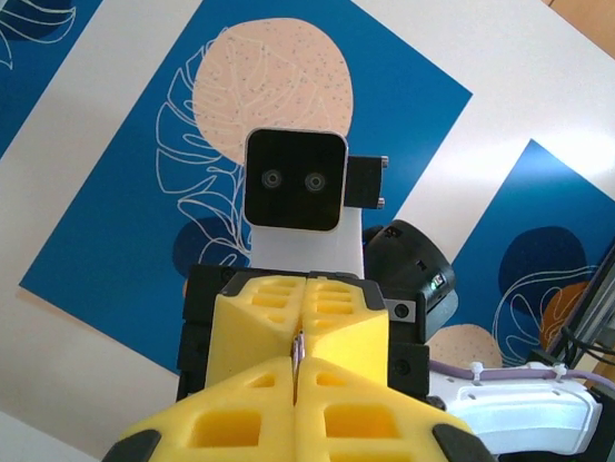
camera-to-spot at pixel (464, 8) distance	67.5 centimeters.
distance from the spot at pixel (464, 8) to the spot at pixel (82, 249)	68.4 centimeters.
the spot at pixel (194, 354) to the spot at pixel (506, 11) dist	74.0 centimeters.
